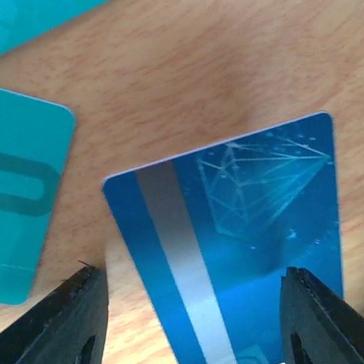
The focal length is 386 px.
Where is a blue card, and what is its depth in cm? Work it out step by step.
Position in the image: (224, 244)
Opposite edges: (145, 287), (339, 223)
Apparent size = sqrt((339 - 145)^2 + (287 - 223)^2) = 204 px
Real size: about 5.3 cm
Depth = focal length * real size / apparent size = 386 * 5.3 / 204 = 10.0 cm
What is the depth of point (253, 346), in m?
0.118
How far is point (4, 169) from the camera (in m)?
0.077
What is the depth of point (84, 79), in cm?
7.3
